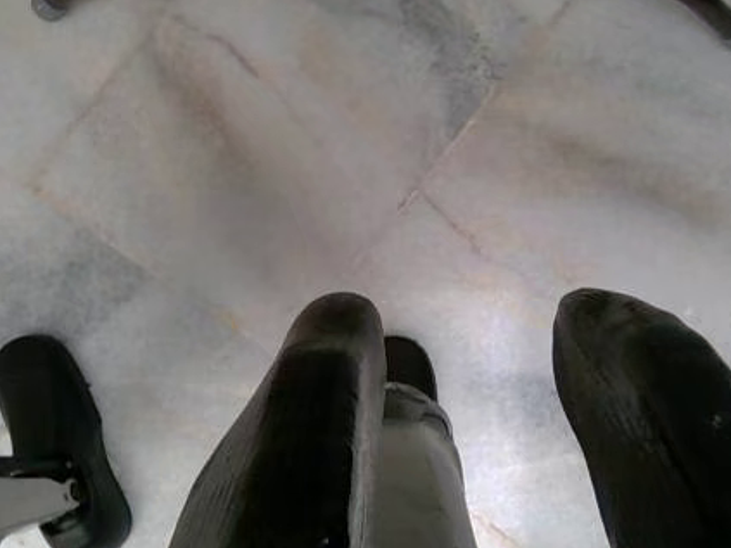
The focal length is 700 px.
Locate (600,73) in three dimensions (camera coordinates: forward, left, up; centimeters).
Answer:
(63.3, -21.8, 18.6)

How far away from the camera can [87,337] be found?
2.074 ft

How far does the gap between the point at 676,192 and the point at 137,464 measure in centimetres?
54.4

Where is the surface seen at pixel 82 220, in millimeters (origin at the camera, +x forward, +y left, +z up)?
(638, 253, 49)

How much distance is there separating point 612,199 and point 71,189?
0.491m

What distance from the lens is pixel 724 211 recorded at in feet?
2.062

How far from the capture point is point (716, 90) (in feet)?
2.075

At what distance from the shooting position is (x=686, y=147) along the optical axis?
2.067ft

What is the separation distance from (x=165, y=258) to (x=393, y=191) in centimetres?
21.3

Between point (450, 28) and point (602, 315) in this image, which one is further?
point (450, 28)

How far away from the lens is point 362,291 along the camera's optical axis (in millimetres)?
629

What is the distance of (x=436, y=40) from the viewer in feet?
2.090

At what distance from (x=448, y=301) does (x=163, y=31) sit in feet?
1.179

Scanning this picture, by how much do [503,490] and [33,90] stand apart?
557 mm

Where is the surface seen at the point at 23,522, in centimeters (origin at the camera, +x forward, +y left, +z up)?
(46.1, 21.9, -16.0)

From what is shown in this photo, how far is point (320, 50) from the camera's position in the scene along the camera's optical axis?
0.640m

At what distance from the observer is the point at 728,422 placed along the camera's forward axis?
0.208 feet

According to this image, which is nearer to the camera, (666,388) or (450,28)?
(666,388)

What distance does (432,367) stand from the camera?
62.3 cm

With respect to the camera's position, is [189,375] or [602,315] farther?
[189,375]

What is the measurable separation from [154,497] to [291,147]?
1.090ft
